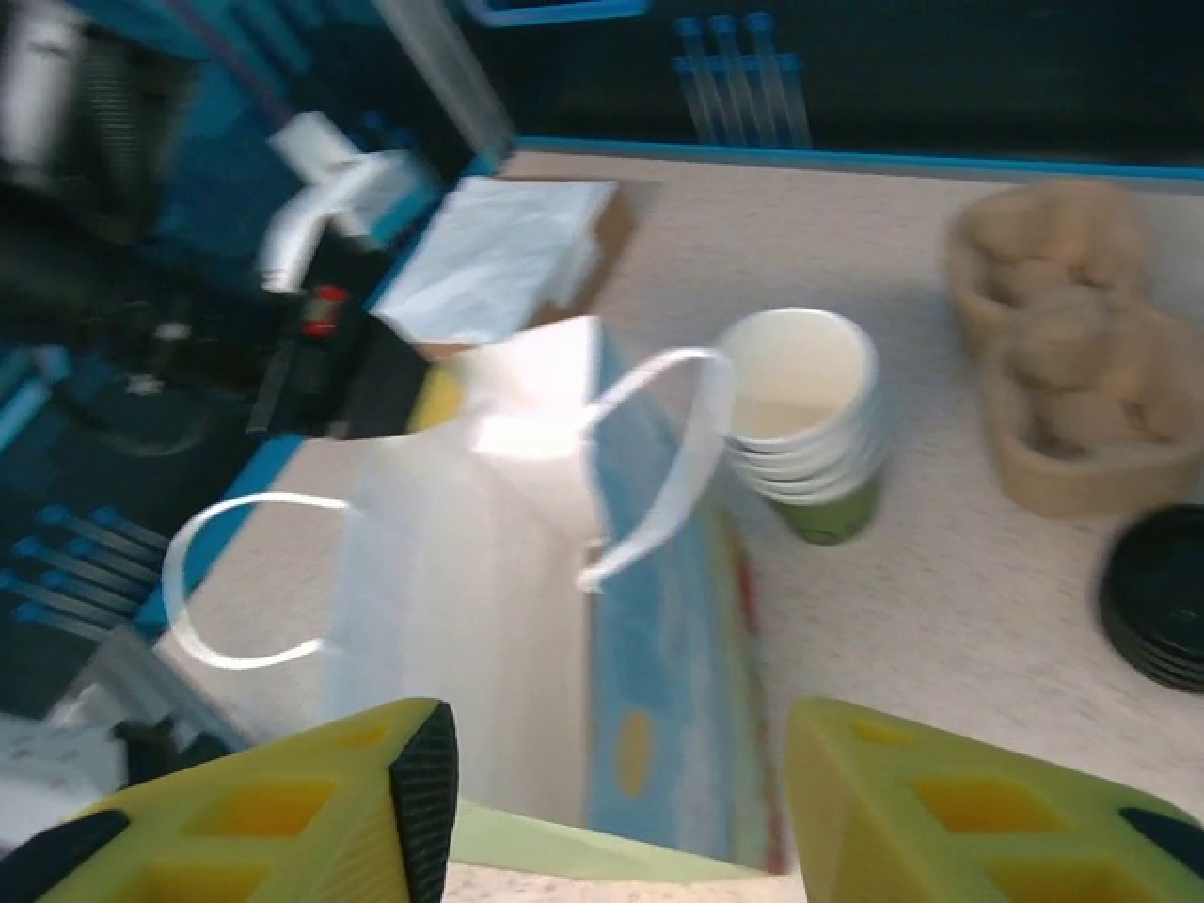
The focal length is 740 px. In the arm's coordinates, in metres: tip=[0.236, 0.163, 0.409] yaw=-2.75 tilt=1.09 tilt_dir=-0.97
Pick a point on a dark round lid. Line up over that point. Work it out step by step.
Dark round lid: at (1152, 587)
Spot straight below the gripper: (893, 892)
Error right in the picture ≈ 0.163 m
Error up in the picture ≈ 0.132 m
Picture right, in the arm's axes = (cos(yaw), sin(yaw)) = (cos(-2.75), sin(-2.75)) = (-0.924, -0.382)
Picture up, in the arm's axes = (-sin(yaw), cos(yaw)) = (0.382, -0.924)
Move = error right × picture right + error up × picture up = 0.163 × (-0.924, -0.382) + 0.132 × (0.382, -0.924) = (-0.100, -0.184) m
Target = tip + move = (0.236, 0.163) + (-0.100, -0.184) = (0.136, -0.021) m
Length of the move = √((-0.100)² + (-0.184)²) = 0.209 m
Lined up before moving (within 0.02 m)? 0.209 ≥ 0.02, so no
